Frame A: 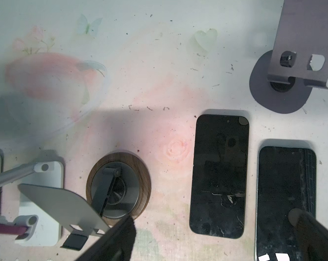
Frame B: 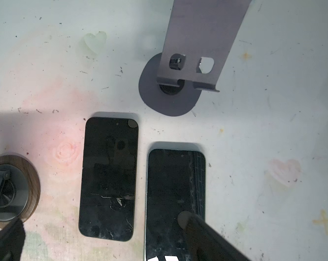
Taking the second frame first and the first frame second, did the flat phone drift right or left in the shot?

right

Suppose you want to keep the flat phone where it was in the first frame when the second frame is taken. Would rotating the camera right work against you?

yes

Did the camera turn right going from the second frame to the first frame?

no

